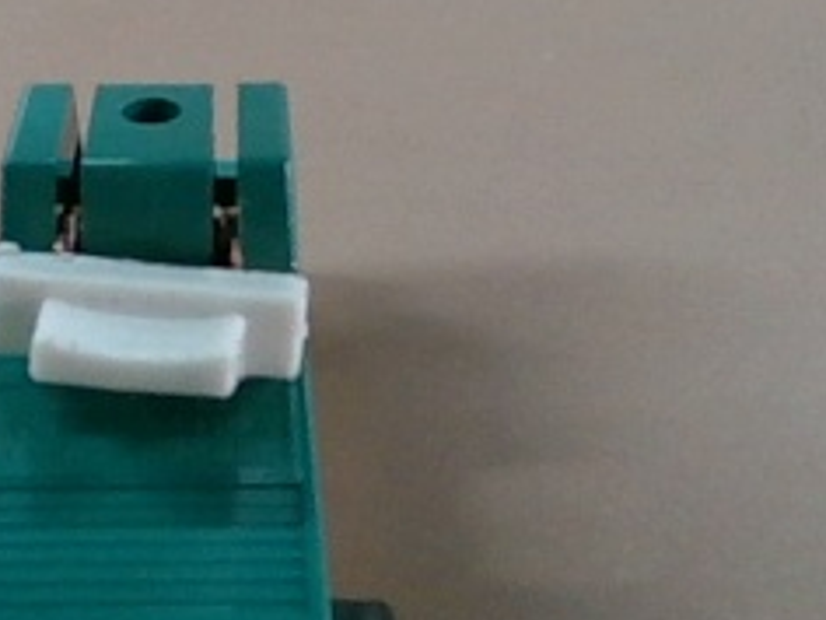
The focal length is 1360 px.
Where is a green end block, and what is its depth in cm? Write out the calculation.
Position in the image: (148, 152)
Edges: (82, 175), (215, 175)
Size in pixels = 215 − 82 = 133 px
Actual size ≈ 1.8 cm
Distance = focal length × actual size ÷ size in pixels = 1360 × 1.8 ÷ 133 = 18.4 cm
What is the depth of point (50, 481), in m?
0.15
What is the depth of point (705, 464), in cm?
20.3
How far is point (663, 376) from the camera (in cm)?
22.1
